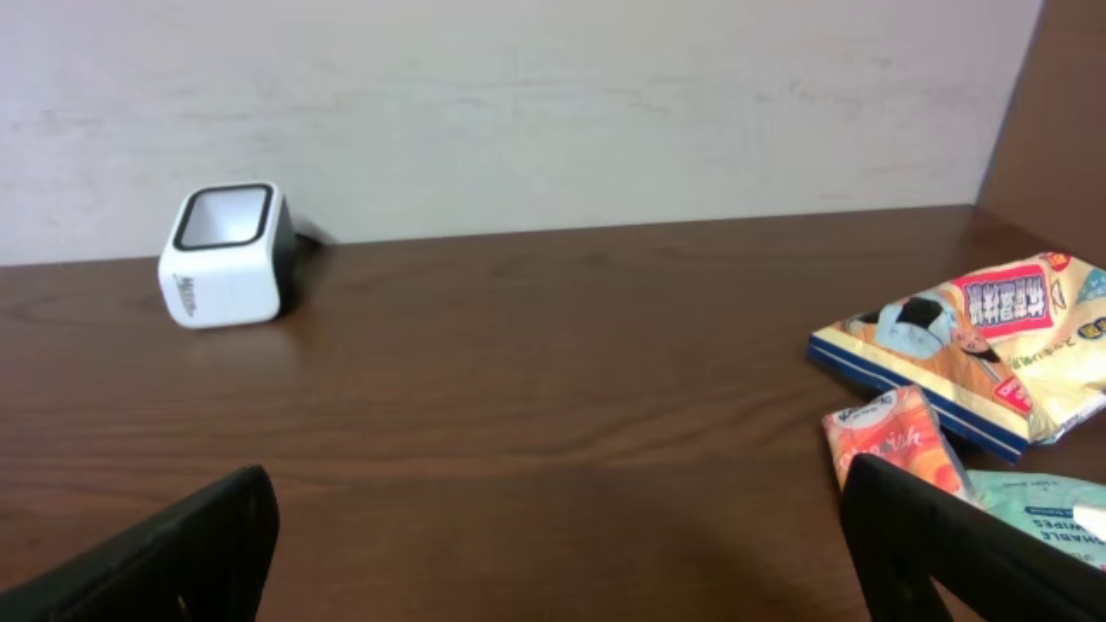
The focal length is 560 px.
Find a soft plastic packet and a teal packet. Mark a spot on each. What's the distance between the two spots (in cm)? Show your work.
Soft plastic packet: at (1030, 363), depth ~ 36.4 cm
Teal packet: at (1030, 500), depth ~ 26.4 cm
Difference across the image ~ 10.3 cm
Depth difference = 36.4 - 26.4 = 10.0 cm
Straight-line distance = sqrt(difference across the image**2 + depth difference**2) = sqrt(10.3**2 + 10.0**2) = 14.4 cm
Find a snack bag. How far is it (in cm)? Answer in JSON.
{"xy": [889, 429], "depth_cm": 30.0}
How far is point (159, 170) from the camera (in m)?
0.538
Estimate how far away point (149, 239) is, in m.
0.572
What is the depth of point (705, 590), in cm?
25.8
